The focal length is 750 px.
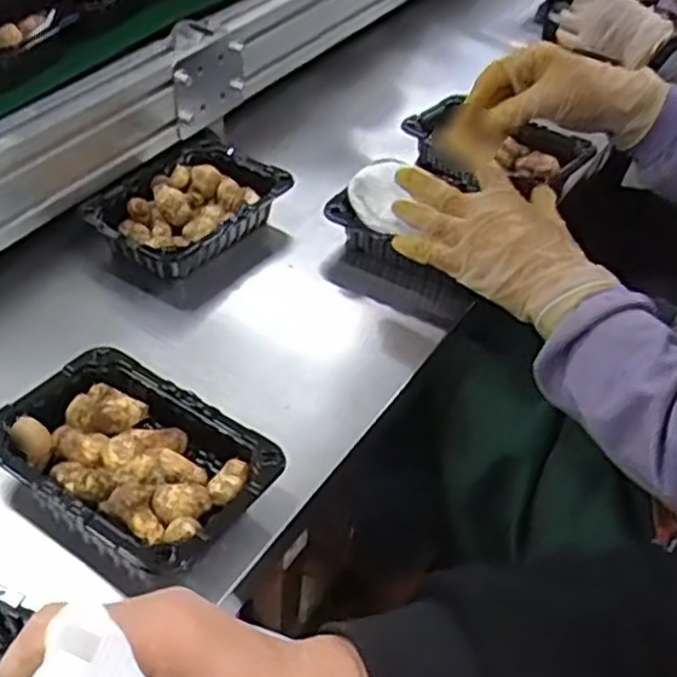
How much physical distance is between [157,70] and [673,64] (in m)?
0.650

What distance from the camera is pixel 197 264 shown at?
0.711 metres

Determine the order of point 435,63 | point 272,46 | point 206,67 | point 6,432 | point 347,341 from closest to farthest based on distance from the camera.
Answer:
point 6,432 → point 347,341 → point 206,67 → point 272,46 → point 435,63

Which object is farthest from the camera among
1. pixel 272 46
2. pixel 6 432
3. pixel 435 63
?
pixel 435 63

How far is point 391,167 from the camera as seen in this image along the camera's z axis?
0.707 meters

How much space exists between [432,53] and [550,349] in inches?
32.16

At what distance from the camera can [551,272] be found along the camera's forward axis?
0.601 metres

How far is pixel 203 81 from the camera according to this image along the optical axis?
31.74 inches

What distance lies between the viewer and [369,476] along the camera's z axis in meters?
0.780

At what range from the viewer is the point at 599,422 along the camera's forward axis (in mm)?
530

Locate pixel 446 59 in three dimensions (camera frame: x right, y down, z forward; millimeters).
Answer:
(165, -424, 1234)

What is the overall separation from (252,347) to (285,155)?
0.554m

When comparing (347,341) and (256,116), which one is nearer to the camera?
(347,341)

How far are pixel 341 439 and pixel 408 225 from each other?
0.215m

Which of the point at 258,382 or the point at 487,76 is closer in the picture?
the point at 258,382

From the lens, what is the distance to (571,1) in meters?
1.098

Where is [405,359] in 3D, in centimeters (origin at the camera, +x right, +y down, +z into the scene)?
(5.8, 2.0, 65.4)

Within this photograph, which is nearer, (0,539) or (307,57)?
(0,539)

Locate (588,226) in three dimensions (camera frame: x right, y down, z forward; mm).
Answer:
(349, -152, 1097)

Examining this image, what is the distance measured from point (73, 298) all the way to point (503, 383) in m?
0.395

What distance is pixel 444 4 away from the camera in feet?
4.213

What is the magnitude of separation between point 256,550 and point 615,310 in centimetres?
30.5

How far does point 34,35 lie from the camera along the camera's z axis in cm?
66.7
